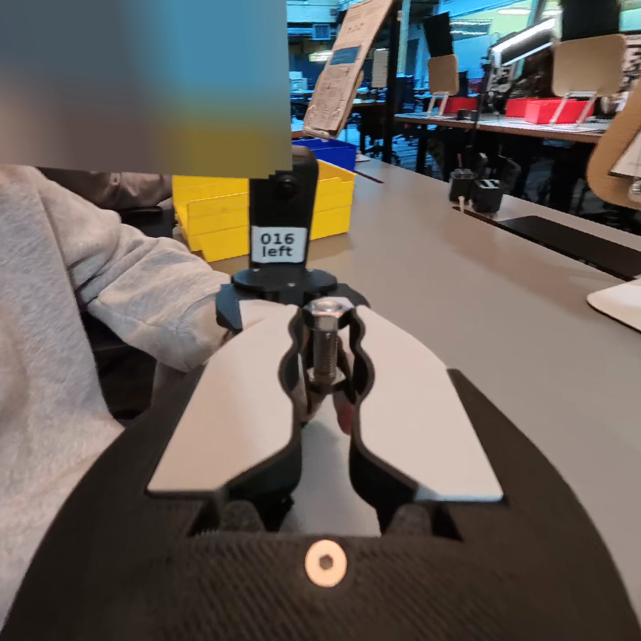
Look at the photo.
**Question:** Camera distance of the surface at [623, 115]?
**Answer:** 35.3 cm

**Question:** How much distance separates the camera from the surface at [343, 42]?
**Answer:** 126.0 cm

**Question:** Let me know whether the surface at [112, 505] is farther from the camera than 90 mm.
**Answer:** nope

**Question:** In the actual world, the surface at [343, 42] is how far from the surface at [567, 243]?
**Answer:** 117.1 cm

